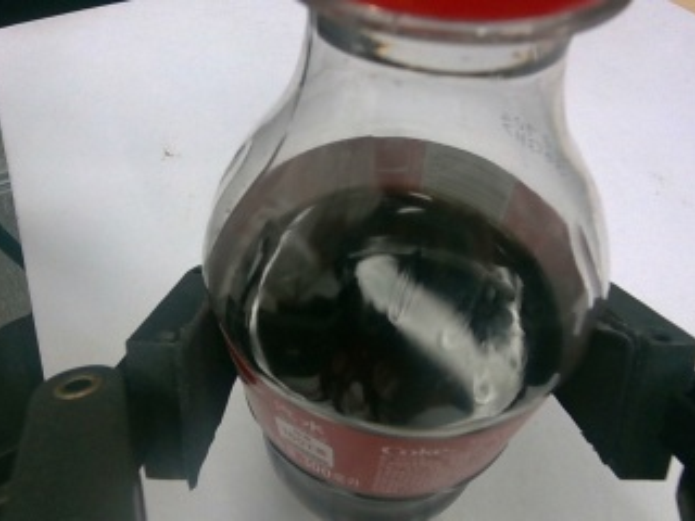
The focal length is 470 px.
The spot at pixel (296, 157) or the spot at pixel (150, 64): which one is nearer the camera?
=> I'd say the spot at pixel (296, 157).
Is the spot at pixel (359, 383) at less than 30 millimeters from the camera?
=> no
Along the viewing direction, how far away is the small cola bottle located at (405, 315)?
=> I'd estimate 61 millimeters.
